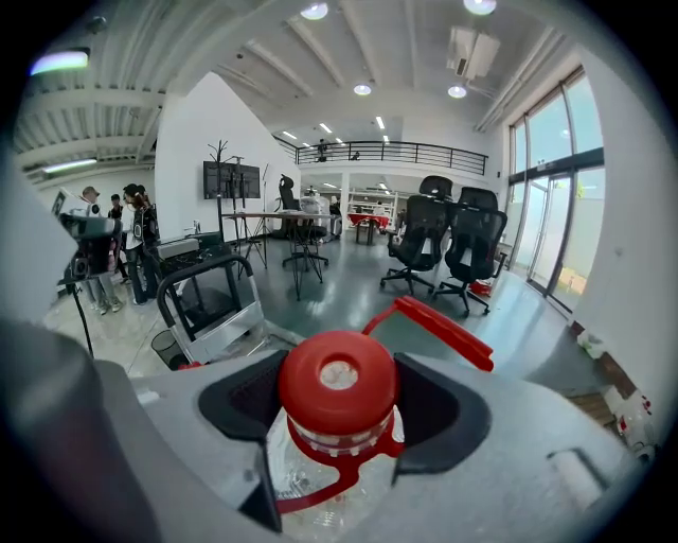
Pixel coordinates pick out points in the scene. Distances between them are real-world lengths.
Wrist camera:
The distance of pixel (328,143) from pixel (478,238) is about 273 in.
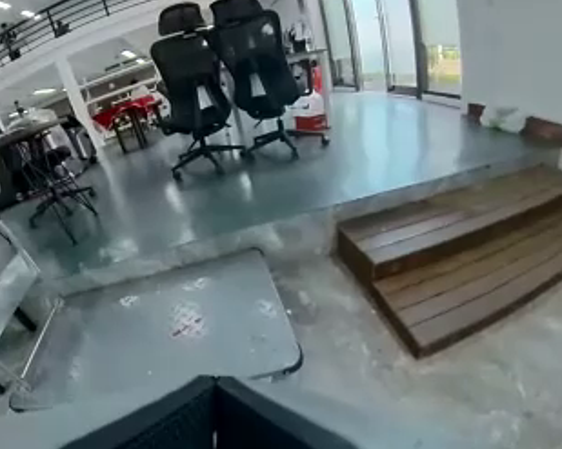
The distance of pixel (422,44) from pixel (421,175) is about 114 in.
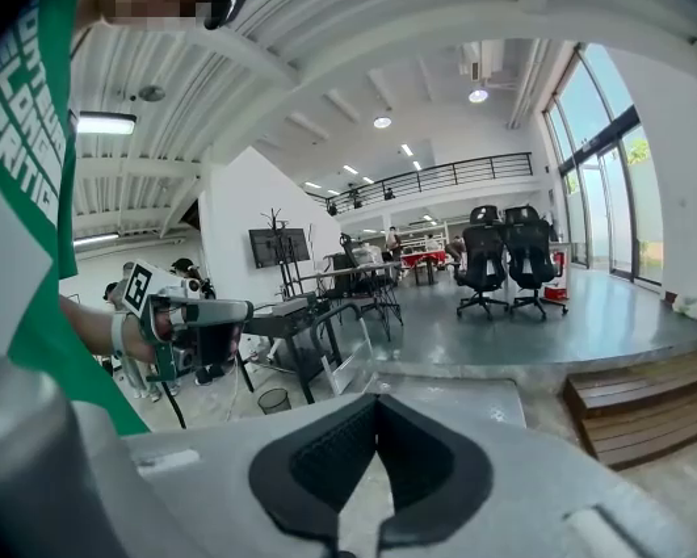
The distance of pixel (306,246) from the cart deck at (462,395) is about 154 in.
